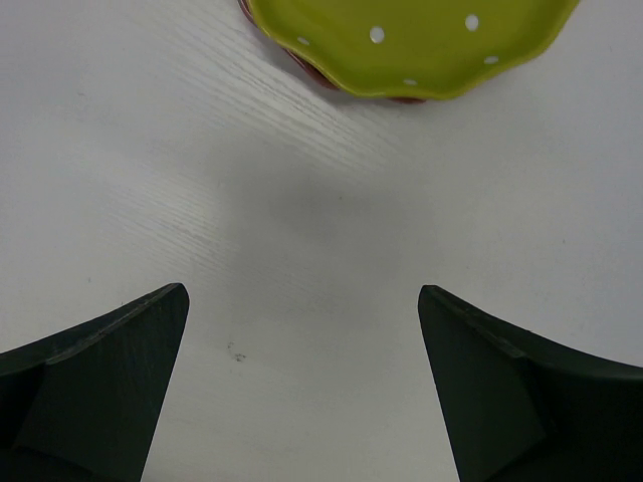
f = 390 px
depth reading for the surface at column 333, row 178 (m): 0.24
line length the surface at column 519, row 166 to the surface at column 504, row 247 (m): 0.06
depth to the surface at column 519, row 166 (m): 0.25
est. distance the surface at column 138, row 18 to the surface at column 28, row 236 (m): 0.14
